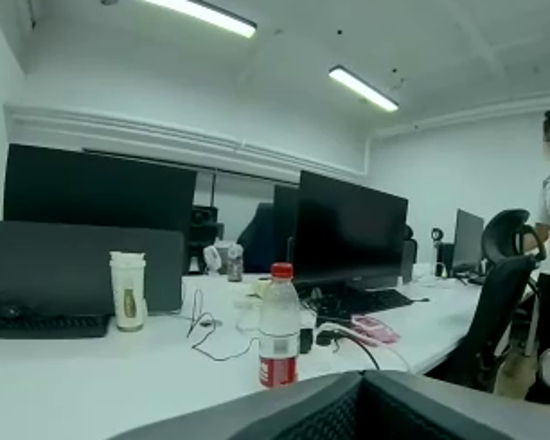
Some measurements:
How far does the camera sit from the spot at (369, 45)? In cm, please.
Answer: 294.8 cm
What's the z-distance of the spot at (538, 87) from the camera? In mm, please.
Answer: 2166 mm
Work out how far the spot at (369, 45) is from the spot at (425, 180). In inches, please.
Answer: 79.4 in
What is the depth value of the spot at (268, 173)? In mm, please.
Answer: 3802 mm
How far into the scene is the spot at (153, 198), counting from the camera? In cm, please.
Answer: 91.8 cm
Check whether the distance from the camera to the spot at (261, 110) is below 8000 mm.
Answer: yes
